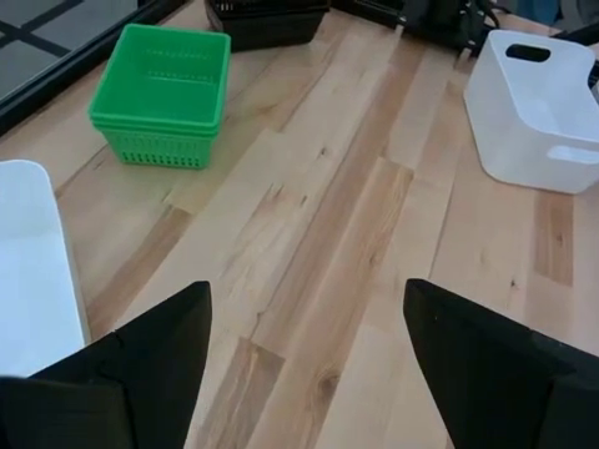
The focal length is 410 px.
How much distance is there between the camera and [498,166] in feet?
1.56

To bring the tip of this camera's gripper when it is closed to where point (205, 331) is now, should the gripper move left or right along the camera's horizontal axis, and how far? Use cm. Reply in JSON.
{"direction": "left", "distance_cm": 2.5}

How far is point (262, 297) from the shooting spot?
13.55 inches

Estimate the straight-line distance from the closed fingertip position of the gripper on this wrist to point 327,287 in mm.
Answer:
255

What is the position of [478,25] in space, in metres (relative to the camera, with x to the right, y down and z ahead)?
(0.273, -0.304, 0.638)

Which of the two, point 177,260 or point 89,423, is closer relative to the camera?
point 89,423

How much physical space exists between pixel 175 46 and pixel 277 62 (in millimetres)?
155

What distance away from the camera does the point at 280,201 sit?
1.346 feet

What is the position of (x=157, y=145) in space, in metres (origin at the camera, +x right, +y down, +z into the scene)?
(-0.133, -0.074, 0.371)

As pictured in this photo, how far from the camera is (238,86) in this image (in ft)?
1.67

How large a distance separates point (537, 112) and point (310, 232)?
38.8 cm

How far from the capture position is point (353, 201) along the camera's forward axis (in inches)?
16.85

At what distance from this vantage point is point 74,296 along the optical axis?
0.855ft

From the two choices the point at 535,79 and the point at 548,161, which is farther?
the point at 535,79

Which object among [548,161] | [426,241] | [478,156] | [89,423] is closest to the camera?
[89,423]

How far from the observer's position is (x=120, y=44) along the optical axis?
39.9 centimetres

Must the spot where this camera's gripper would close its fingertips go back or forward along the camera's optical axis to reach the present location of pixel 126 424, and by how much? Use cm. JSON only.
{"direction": "back", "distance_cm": 5.2}

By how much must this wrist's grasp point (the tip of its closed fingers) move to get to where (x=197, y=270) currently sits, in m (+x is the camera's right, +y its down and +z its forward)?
(-0.091, 0.019, 0.238)

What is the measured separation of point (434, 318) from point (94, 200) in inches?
14.28

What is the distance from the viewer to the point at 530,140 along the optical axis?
429 millimetres

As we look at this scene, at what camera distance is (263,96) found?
506 millimetres

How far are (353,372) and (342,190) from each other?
190 millimetres

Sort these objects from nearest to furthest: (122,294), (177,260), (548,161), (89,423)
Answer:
(89,423), (122,294), (177,260), (548,161)

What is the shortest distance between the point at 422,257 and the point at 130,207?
285mm

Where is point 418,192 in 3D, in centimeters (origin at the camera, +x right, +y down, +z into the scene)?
(12.9, -3.5, 45.2)

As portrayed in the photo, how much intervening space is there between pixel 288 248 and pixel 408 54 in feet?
1.34

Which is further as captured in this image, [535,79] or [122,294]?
[535,79]
